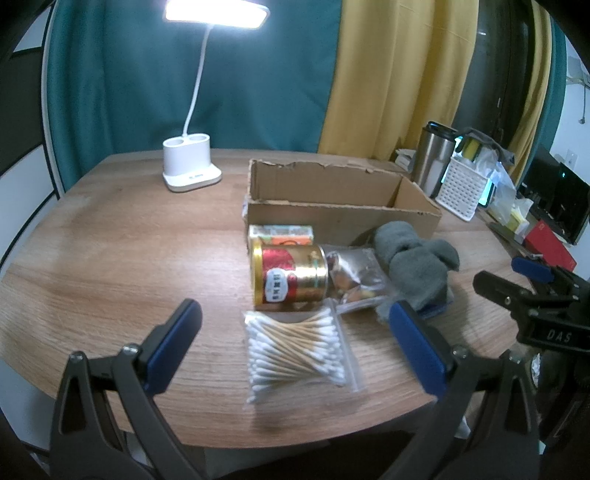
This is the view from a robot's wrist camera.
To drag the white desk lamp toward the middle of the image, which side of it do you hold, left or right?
right
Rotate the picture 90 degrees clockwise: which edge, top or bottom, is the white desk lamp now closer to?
top
